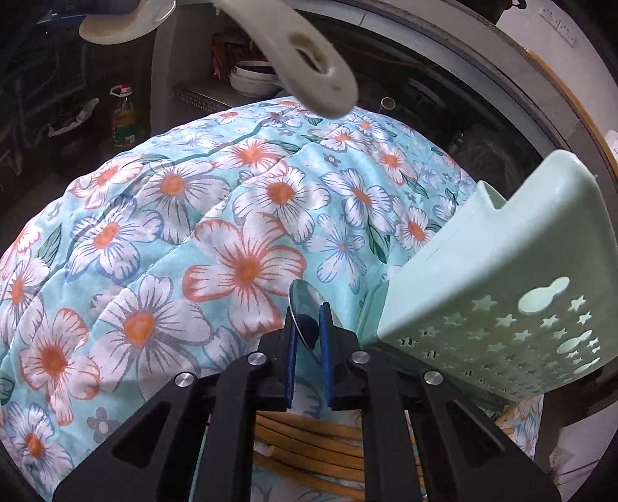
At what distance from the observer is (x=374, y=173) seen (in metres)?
0.215

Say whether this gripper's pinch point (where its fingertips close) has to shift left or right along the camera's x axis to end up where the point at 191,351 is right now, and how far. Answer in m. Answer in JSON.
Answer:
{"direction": "left", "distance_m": 0.055}

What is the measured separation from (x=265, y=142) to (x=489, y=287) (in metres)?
0.203

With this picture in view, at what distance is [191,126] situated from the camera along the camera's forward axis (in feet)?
0.689

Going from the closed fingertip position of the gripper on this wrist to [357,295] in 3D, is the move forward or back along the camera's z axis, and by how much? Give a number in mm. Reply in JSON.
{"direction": "forward", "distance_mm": 23}

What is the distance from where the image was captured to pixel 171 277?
111 mm

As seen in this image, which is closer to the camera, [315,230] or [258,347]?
[258,347]

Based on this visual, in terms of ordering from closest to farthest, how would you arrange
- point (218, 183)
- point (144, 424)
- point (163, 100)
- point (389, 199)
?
1. point (144, 424)
2. point (218, 183)
3. point (389, 199)
4. point (163, 100)

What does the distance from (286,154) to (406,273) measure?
139 millimetres

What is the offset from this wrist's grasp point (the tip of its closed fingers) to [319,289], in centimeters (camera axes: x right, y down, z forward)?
(0.7, -1.6, 1.2)

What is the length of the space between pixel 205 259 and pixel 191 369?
60 millimetres

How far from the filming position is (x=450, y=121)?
0.581 metres

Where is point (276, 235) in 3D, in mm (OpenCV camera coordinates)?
(-18, -12, 143)

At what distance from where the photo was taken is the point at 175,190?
133mm

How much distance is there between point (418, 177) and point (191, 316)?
27.8cm

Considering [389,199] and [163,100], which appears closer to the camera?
[389,199]

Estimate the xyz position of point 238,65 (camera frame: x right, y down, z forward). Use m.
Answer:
(-0.201, -0.564, 0.519)

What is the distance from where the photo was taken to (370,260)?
171mm

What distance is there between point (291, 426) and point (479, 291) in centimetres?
10.2

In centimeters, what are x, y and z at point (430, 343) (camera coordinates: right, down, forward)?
(6.5, 4.6, 10.5)

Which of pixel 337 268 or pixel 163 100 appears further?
pixel 163 100

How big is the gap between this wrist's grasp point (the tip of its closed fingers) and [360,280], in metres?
0.050

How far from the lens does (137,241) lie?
0.371 feet

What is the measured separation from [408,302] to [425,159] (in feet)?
0.876

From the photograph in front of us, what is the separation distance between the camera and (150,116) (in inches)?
25.98

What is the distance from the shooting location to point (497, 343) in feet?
0.277

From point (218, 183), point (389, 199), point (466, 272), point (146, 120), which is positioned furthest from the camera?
point (146, 120)
